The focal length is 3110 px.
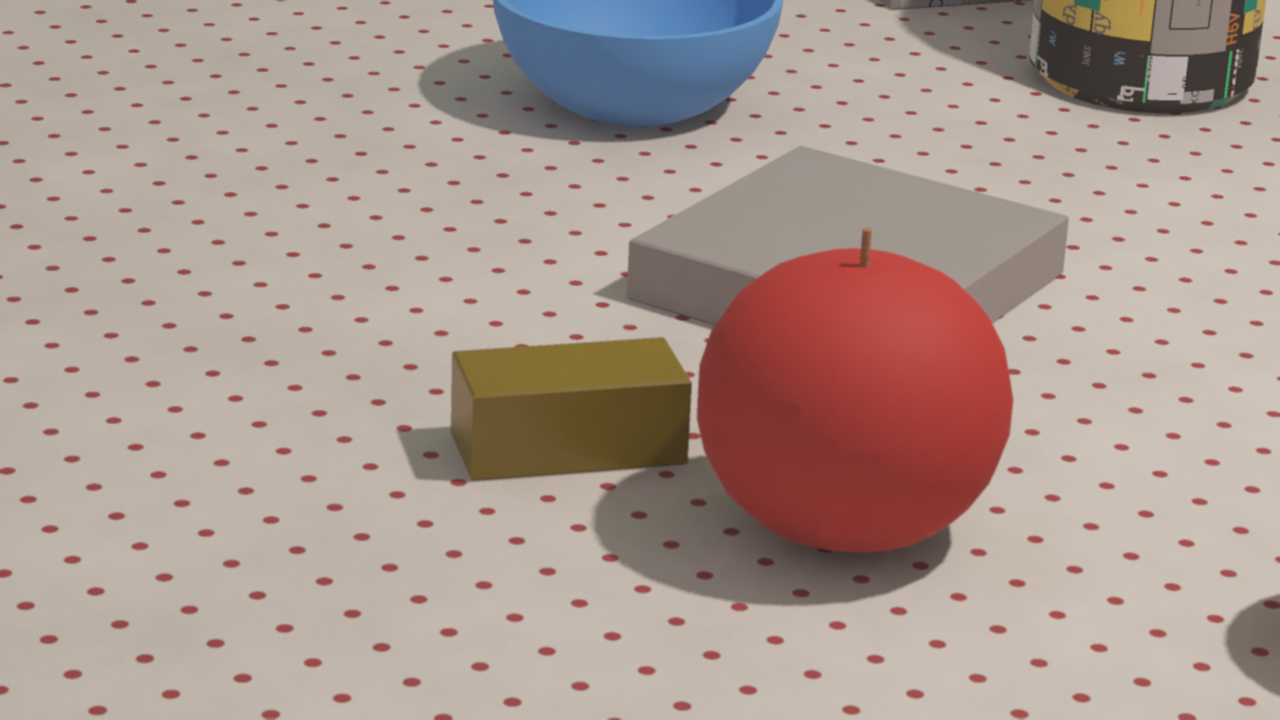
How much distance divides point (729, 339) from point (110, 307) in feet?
0.77

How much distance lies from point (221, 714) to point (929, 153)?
1.434 feet

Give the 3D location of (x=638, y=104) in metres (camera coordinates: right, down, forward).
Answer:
(-0.001, -0.089, 1.079)

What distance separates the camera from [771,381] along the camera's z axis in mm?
783

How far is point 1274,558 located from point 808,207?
8.65 inches

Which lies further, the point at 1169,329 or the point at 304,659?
the point at 1169,329

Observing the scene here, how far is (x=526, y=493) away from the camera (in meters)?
0.84

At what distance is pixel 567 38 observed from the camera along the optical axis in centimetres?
106.5

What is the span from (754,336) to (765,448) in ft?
0.10

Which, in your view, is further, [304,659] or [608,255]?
[608,255]

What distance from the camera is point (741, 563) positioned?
32.03 inches

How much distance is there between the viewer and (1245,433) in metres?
0.90

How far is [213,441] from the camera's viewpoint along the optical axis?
0.86 metres

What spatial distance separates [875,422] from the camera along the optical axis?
776mm

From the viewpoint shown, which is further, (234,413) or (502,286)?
(502,286)

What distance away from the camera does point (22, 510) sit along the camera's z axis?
0.82 meters

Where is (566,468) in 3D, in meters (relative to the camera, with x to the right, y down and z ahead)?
(-0.020, 0.030, 0.854)
